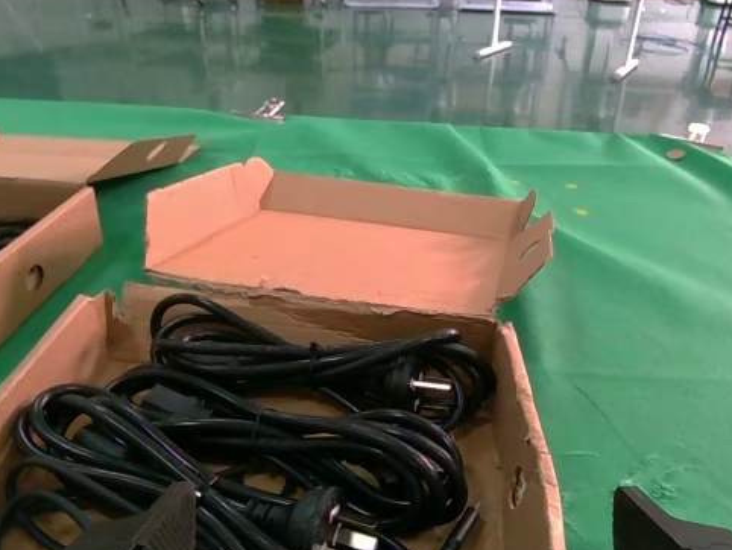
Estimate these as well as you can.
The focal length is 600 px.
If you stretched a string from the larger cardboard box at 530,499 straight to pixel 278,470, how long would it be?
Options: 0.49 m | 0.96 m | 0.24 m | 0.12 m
0.12 m
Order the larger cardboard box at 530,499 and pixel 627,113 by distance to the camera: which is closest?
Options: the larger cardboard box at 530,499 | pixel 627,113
the larger cardboard box at 530,499
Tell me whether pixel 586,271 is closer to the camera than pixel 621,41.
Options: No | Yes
Yes
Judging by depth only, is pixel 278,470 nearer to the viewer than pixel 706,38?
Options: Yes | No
Yes
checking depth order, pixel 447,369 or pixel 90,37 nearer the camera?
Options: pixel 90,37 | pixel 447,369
pixel 447,369
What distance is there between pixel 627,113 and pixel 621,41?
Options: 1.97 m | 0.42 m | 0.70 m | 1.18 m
1.18 m
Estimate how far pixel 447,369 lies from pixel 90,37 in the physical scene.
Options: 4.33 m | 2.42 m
4.33 m
